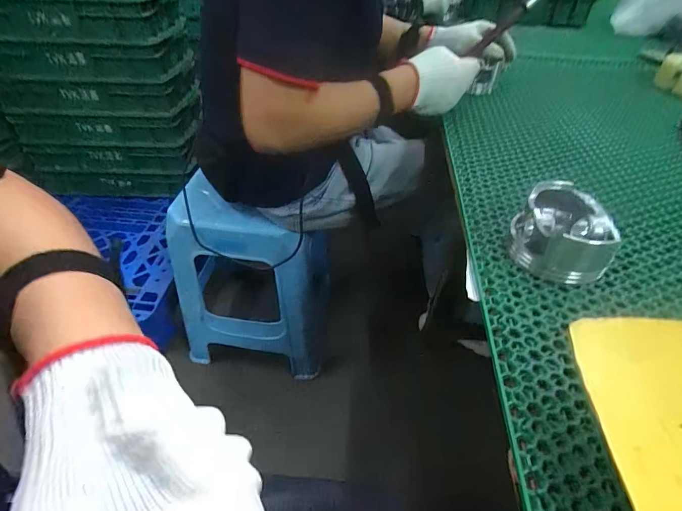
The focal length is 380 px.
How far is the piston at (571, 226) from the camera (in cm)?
34.4
